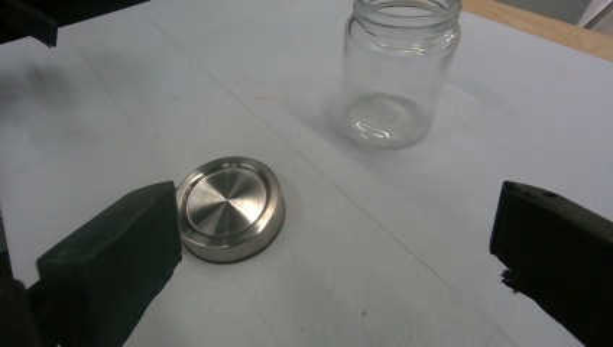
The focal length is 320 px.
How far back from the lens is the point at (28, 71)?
34.4 cm.
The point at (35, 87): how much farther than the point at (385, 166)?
8.8 cm.
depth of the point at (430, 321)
16.9 cm.
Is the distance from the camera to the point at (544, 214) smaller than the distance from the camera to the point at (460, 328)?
Yes.
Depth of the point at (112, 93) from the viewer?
31.6 cm.
